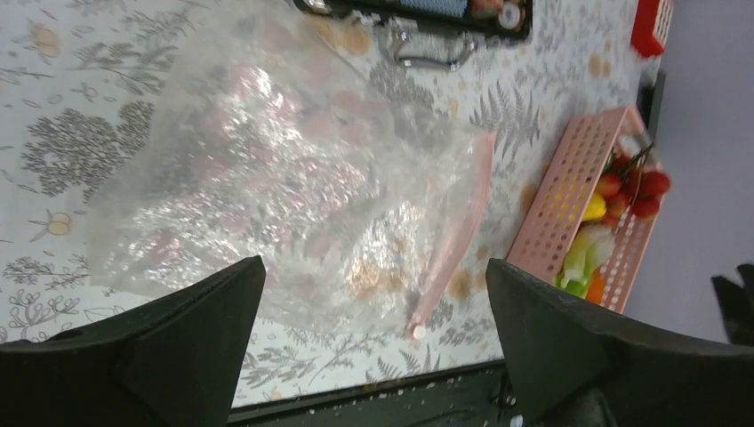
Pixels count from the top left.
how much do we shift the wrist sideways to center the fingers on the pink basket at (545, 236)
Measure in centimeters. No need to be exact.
Right: 22 cm.
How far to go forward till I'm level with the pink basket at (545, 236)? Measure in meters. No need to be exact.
0.22 m.
